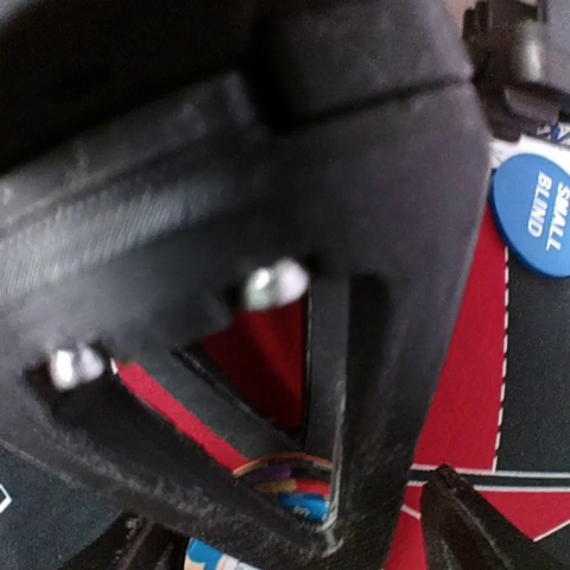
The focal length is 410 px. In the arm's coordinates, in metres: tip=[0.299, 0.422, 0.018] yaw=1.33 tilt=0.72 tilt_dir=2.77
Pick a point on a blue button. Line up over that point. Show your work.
Blue button: at (543, 214)
Going straight down, the gripper lands at: (306, 489)
Gap right in the image ≈ 0.088 m
Gap up in the image ≈ 0.081 m
Image right, in the arm's axes = (cos(yaw), sin(yaw)) = (cos(1.33), sin(1.33)) = (0.238, 0.971)
Image up, in the arm's axes = (-sin(yaw), cos(yaw)) = (-0.971, 0.238)
Move = gap right × image right + gap up × image up = 0.088 × (0.238, 0.971) + 0.081 × (-0.971, 0.238) = (-0.058, 0.105) m
Goal = tip + move = (0.299, 0.422) + (-0.058, 0.105) = (0.241, 0.527) m
Distance to move = √((-0.058)² + 0.105²) = 0.120 m
Lined up to begin with (within 0.02 m)? 0.120 ≥ 0.02, so no
